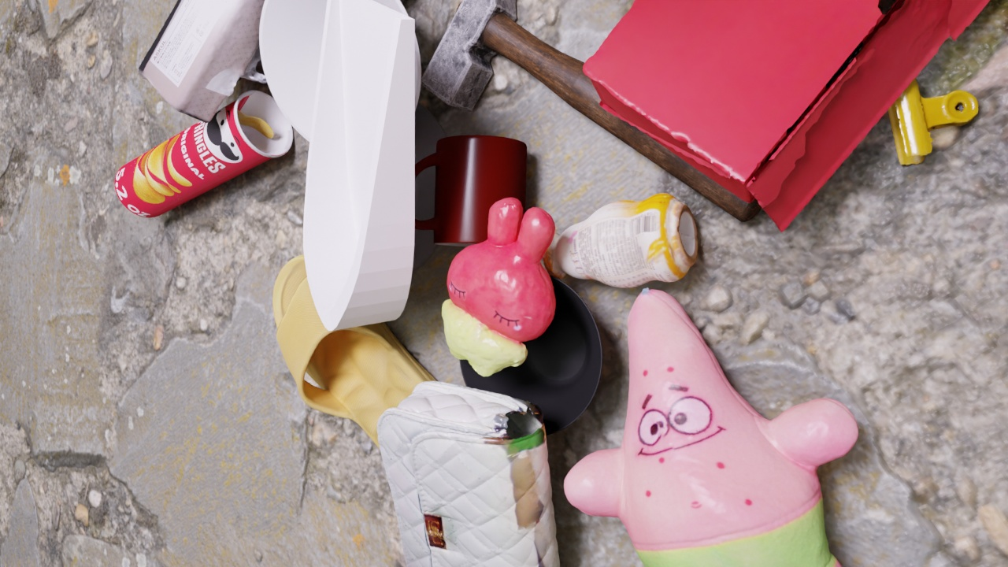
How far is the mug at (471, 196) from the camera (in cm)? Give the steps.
Edges: (415, 174), (526, 174)
Real size parallel to the image plane ≈ 8.9 cm
Size in the image = 526 − 415 = 111 px
Focal length ≈ 720 px
Distance from the camera = focal length × real size / size in the image = 720 × 8.9 / 111 = 57.7 cm
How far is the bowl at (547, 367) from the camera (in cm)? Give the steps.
Edges: (466, 385), (572, 289)
Real size parallel to the image plane ≈ 11.2 cm
Size in the image = √((572 − 466)² + (385 − 289)²) = 143 px
Distance from the camera = focal length × real size / size in the image = 720 × 11.2 / 143 = 56.4 cm
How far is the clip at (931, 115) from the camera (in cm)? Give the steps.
Edges: (899, 163), (976, 98)
Real size parallel to the image plane ≈ 6.1 cm
Size in the image = √((976 − 899)² + (163 − 98)²) = 101 px
Distance from the camera = focal length × real size / size in the image = 720 × 6.1 / 101 = 43.5 cm
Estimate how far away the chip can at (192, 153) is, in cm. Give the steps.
Edges: (125, 207), (282, 113)
Real size parallel to the image plane ≈ 19.8 cm
Size in the image = √((282 − 125)² + (207 − 113)²) = 183 px
Distance from the camera = focal length × real size / size in the image = 720 × 19.8 / 183 = 77.9 cm
